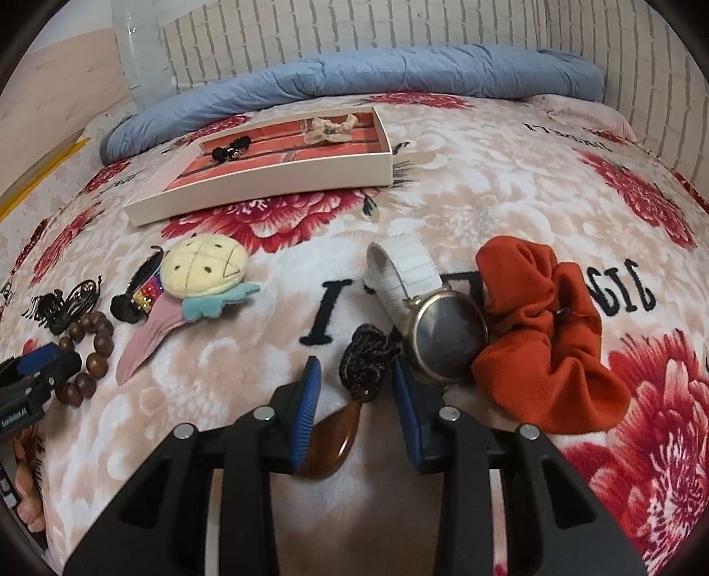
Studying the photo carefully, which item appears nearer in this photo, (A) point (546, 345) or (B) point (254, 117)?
(A) point (546, 345)

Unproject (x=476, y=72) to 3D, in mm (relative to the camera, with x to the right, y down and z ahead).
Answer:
(358, -647, 555)

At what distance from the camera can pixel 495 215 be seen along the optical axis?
0.198m

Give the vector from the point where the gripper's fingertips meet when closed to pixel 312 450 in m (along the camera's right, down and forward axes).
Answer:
(-0.018, 0.028, -0.034)

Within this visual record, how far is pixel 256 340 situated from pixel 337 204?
0.148m

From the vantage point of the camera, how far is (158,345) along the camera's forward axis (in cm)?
14.7

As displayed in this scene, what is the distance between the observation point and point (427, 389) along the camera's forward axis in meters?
0.088

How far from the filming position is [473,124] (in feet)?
1.233

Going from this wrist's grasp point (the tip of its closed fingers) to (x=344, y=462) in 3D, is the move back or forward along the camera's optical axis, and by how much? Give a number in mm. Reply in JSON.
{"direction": "back", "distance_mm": 34}

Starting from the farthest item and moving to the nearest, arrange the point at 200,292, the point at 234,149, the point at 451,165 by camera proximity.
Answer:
the point at 234,149 > the point at 451,165 > the point at 200,292

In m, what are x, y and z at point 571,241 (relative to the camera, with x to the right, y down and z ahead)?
(0.180, -0.041, 0.172)

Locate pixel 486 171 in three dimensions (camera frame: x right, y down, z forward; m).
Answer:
(0.143, -0.130, 0.253)

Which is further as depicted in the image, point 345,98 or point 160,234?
point 345,98

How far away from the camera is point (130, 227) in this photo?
0.885ft

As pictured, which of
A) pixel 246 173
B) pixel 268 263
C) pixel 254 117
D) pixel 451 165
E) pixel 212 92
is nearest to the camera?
pixel 268 263

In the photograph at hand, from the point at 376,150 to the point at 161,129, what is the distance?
0.898 metres

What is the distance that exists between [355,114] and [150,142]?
87.1 cm

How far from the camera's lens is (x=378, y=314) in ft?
0.494

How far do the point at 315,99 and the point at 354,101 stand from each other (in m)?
0.170

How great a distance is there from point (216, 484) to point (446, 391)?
0.112m

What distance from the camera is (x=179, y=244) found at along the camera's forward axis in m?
0.153

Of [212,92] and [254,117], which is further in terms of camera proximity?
[212,92]

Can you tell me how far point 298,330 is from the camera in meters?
0.147

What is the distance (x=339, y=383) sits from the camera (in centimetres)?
12.4

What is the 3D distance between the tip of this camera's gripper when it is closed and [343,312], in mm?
35

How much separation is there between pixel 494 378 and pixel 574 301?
2.33 inches

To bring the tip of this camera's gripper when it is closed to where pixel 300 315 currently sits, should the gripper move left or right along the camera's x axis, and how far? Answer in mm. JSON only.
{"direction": "left", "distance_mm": 32}
